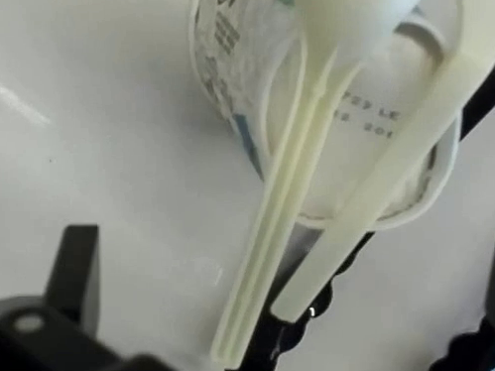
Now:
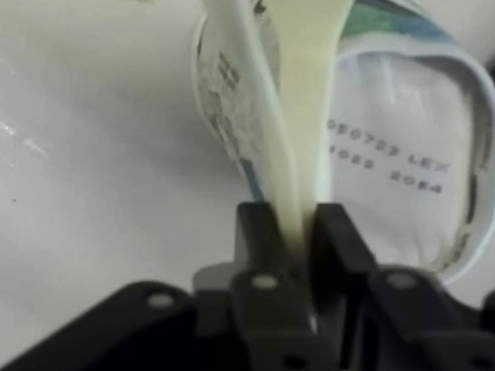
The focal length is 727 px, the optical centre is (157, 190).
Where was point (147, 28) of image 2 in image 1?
[178, 6]
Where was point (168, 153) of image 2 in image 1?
[193, 120]
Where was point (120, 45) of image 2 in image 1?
[153, 20]
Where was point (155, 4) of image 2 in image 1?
out of view
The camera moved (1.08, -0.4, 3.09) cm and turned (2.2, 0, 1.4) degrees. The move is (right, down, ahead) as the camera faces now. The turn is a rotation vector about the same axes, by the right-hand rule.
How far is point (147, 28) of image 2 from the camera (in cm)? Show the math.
In image 1: (178, 6)
Lens distortion: small
With the camera's turn undone = (178, 6) rotated by (-2.2, 0, -1.4) degrees = (174, 35)
Disparity in x = 174 - 147 = 27 px
Pixels from centre = 174 - 157 = 17 px
Depth = (focal length · move right - pixels from centre · move ahead) / disparity = (727 · 1.08 - 17 · 3.09) / 27 = (785.16 - 52.53) / 27 = 732.63 / 27 = 27.1 cm
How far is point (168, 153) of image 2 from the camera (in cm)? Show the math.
In image 1: (193, 120)
Lens distortion: small
With the camera's turn undone = (193, 120) rotated by (-2.2, 0, -1.4) degrees = (192, 147)
Disparity in x = 192 - 168 = 24 px
Pixels from centre = 192 - 157 = 35 px
Depth = (focal length · move right - pixels from centre · move ahead) / disparity = (727 · 1.08 - 35 · 3.09) / 24 = (785.16 - 108.15) / 24 = 677.01 / 24 = 28.2 cm
